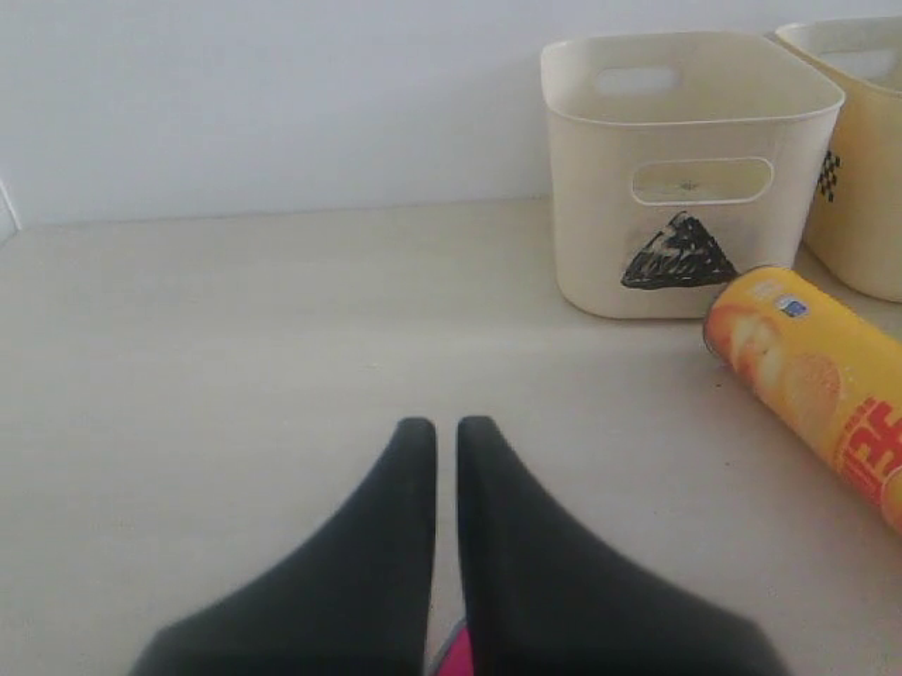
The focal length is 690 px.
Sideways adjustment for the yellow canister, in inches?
right 7.0 inches
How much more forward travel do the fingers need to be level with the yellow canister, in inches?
approx. 8.0 inches
